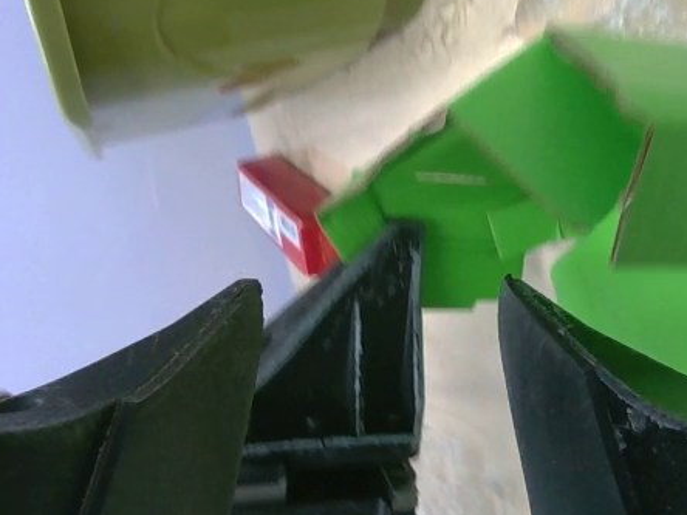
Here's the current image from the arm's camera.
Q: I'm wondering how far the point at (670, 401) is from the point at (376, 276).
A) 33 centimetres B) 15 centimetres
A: B
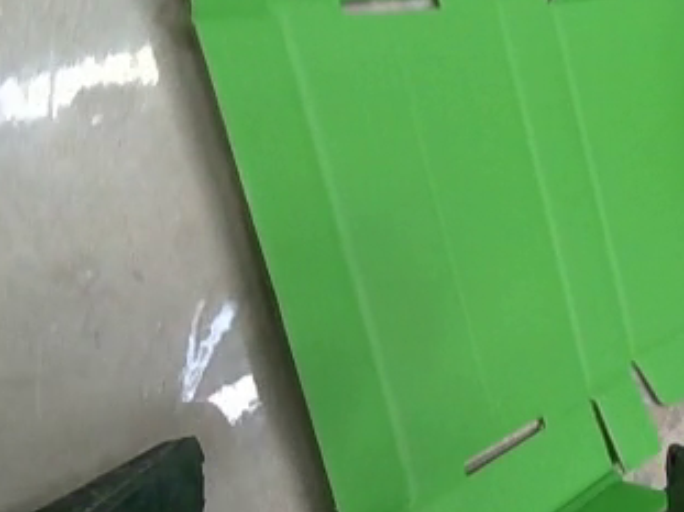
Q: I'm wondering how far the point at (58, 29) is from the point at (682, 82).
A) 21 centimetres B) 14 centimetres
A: A
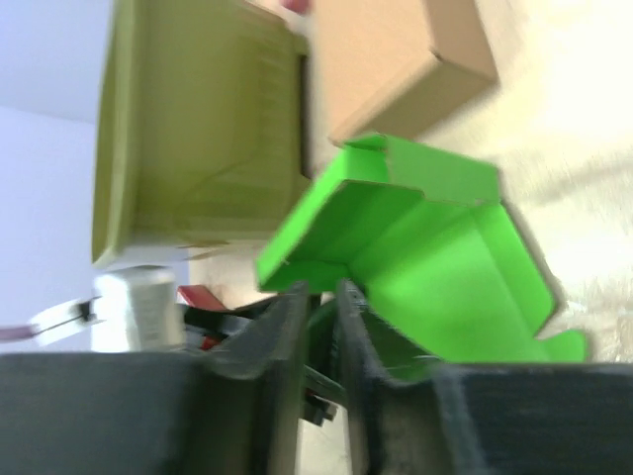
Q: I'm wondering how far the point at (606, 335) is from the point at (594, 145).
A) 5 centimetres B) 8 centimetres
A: B
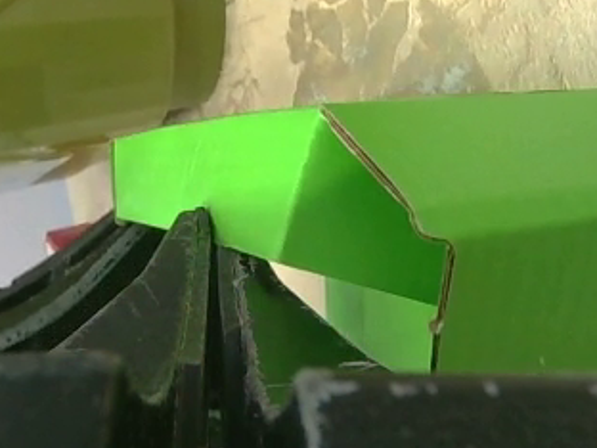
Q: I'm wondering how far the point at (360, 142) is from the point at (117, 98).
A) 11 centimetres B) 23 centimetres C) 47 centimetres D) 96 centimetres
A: B
